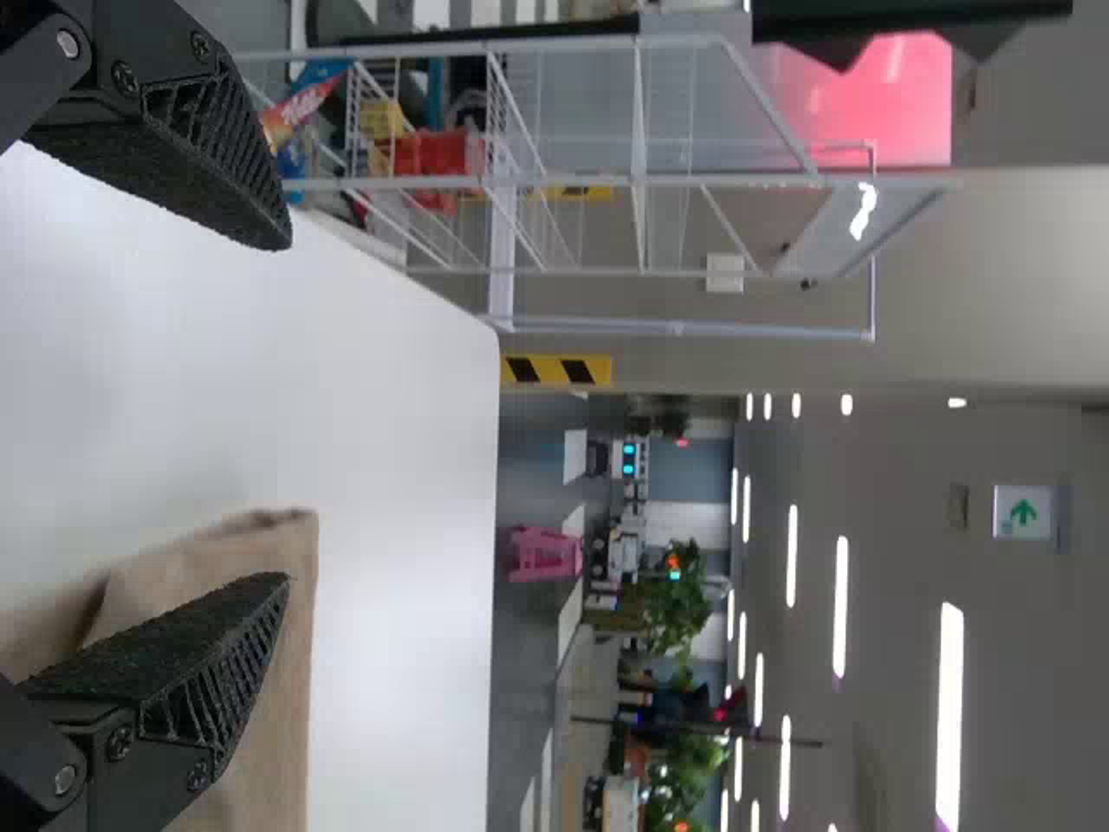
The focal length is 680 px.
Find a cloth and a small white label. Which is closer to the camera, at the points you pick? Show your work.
Cloth: at (220, 559), depth ~ 27.7 cm
Small white label: at (1023, 510), depth ~ 289.3 cm
Depths: 27.7 < 289.3
Answer: cloth
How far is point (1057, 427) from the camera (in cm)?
293.8
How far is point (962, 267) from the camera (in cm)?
208.4
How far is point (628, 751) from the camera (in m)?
11.316
